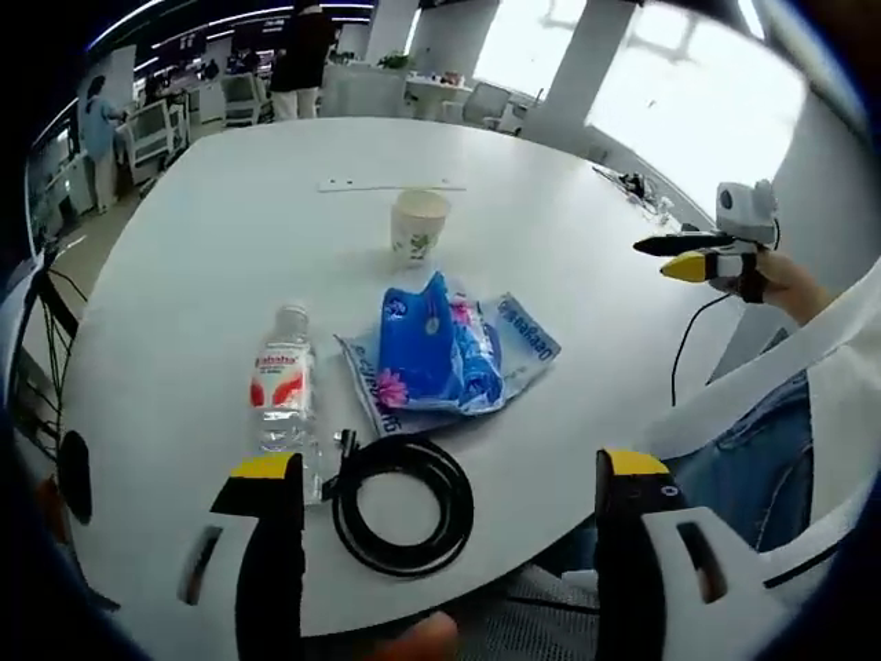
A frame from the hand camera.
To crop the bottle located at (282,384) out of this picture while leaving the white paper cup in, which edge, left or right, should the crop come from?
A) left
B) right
A) left
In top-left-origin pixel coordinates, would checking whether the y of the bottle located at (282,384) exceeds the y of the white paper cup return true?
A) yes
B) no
A) yes
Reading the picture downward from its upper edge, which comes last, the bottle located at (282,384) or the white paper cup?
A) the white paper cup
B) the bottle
B) the bottle
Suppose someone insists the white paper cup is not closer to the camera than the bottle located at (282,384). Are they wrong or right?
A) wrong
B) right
B) right
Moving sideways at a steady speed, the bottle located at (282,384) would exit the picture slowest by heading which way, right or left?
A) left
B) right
B) right
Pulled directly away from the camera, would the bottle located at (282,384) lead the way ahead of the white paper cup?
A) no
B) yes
A) no
